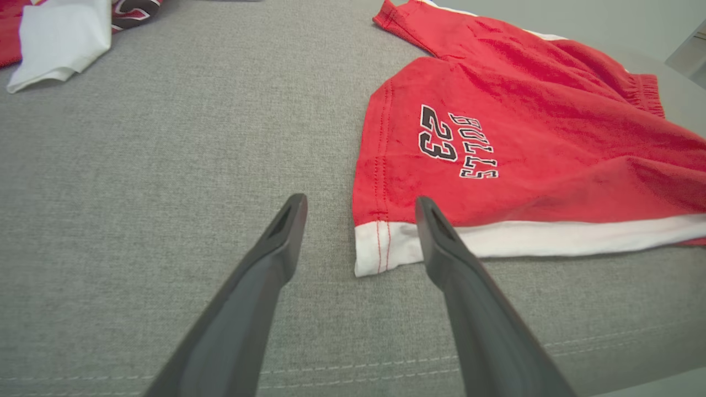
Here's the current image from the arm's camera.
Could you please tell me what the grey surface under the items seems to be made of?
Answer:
Woven fabric
How much distance separates the camera from the spot seen at (x=524, y=144) (millimeters)?
Answer:
187 millimeters
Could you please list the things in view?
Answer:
A red garment with white trim, some red, white and black cloth at the top left, a grey fabric surface and two dark gripper fingers are in view.
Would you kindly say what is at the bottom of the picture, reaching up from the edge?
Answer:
Two dark gripper fingers
Where along the depth axis is pixel (x=74, y=289), counting from the camera (millimeters)?
Answer:
112 millimeters
